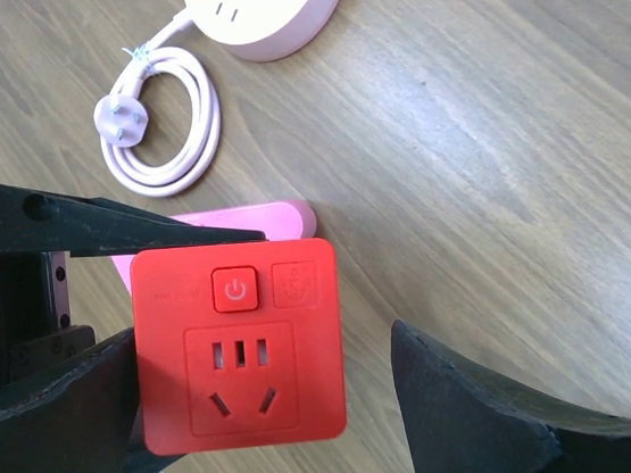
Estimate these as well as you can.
<question>Which wording, closer to or farther from, turns 'the red square plug adapter at <240, 340> is ___ the lens than the pink socket block at <285, 221>' into an incorrect statement?</question>
<answer>farther from</answer>
<question>To touch the pink socket block at <285, 221>, would the camera have to travel farther than the red square plug adapter at <240, 340> is from it?</question>
<answer>yes</answer>
